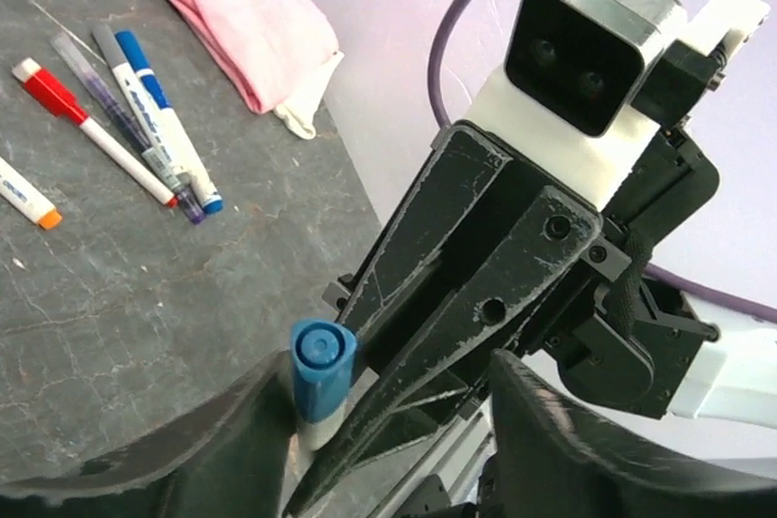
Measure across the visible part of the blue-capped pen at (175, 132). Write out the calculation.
True size ≈ 14.3 cm
Endpoints: (124, 31), (217, 212)
Size in pixels = sqrt((217 - 124)^2 + (212 - 31)^2) = 203 px
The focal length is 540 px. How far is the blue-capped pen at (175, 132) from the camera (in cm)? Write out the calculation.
Depth = focal length * true size / size in pixels = 540 * 14.3 / 203 = 38.0 cm
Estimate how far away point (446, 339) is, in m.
0.161
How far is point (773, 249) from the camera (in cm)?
56.9
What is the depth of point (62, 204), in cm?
29.3
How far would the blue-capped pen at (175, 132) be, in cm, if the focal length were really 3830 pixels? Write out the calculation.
Depth = focal length * true size / size in pixels = 3830 * 14.3 / 203 = 269.8 cm
